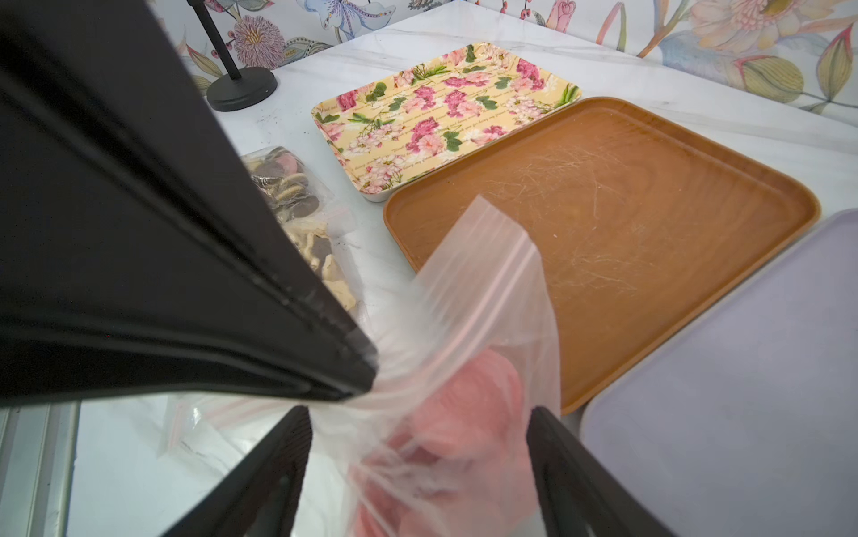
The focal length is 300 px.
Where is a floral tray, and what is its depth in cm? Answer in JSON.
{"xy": [415, 120], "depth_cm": 38.7}
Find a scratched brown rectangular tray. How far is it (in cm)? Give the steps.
Position in the image: (654, 217)
Edge pixels: (531, 125), (685, 324)
Apparent span = sqrt((685 - 531)**2 + (324 - 125)**2) = 252 px
Actual span ~ 23.3 cm
Depth = focal length * actual span / apparent span = 300 * 23.3 / 252 = 27.7 cm
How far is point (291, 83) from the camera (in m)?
0.51
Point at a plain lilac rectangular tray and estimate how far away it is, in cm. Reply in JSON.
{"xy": [722, 431], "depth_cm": 16.6}
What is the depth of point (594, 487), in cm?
6.4
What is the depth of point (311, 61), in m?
0.55
